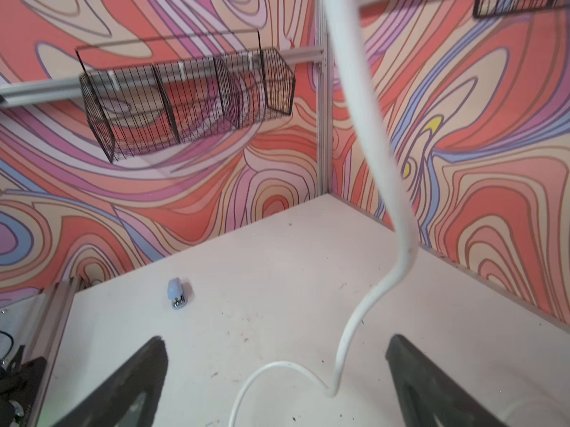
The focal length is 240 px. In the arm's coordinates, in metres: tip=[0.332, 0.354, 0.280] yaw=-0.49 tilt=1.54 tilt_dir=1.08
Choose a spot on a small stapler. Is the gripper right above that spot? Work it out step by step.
Small stapler: at (176, 297)
Where the gripper would land: below the picture
Gap right in the picture ≈ -0.207 m
Gap up in the picture ≈ 0.265 m
Picture right, in the arm's axes = (cos(yaw), sin(yaw)) = (cos(-0.49), sin(-0.49)) = (0.882, -0.471)
Picture up, in the arm's axes = (-sin(yaw), cos(yaw)) = (0.471, 0.882)
Move = gap right · picture right + gap up · picture up = -0.207 · (0.882, -0.471) + 0.265 · (0.471, 0.882) = (-0.058, 0.331) m
Target = tip + move = (0.332, 0.354) + (-0.058, 0.331) = (0.274, 0.685) m
Distance to move = √((-0.058)² + 0.331²) = 0.336 m
Lined up (within 0.02 m)? 0.336 ≥ 0.02, so no
